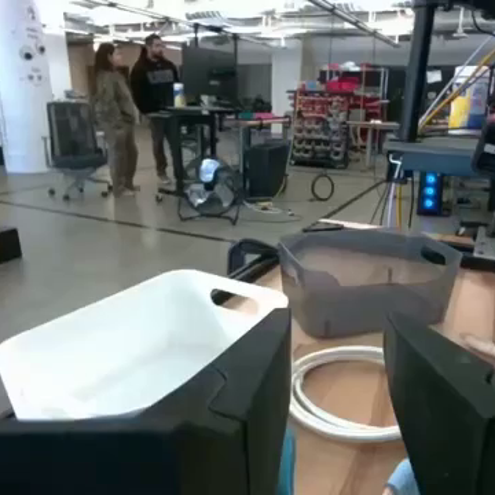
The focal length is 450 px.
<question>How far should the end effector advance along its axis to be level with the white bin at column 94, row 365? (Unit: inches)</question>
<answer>Approx. 8.4 in.</answer>
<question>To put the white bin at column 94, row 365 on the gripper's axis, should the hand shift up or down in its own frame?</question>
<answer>Go down.</answer>
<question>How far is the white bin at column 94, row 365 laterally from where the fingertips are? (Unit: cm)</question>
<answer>My estimate is 17.8 cm left.</answer>
